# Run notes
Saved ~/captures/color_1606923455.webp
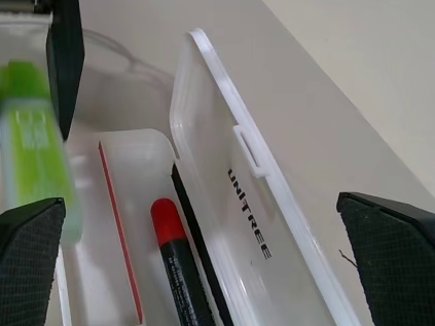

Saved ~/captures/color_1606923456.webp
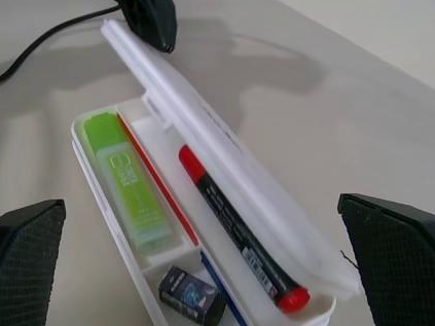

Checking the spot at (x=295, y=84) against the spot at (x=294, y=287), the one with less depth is the spot at (x=294, y=287).
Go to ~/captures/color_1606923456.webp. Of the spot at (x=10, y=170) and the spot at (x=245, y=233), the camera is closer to the spot at (x=245, y=233).
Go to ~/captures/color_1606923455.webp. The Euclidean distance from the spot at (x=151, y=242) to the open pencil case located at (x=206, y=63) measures 11.8 cm.
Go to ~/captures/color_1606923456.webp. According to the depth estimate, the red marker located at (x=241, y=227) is 23.0 cm from the camera.
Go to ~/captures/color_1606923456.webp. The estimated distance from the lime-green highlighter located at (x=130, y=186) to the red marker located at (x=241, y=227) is 7.1 cm.
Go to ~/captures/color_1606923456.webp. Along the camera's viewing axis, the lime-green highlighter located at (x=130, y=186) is 24.2 cm out.
